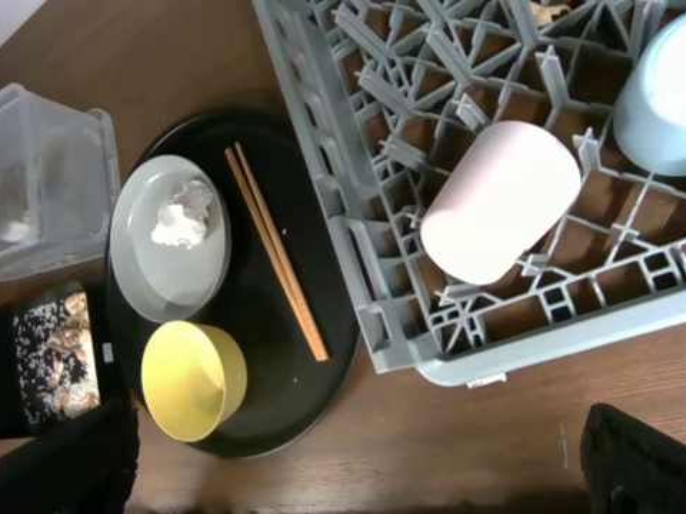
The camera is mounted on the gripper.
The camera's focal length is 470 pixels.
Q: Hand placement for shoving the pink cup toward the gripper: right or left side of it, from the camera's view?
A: Right.
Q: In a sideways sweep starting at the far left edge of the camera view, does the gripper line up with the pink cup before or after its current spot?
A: After.
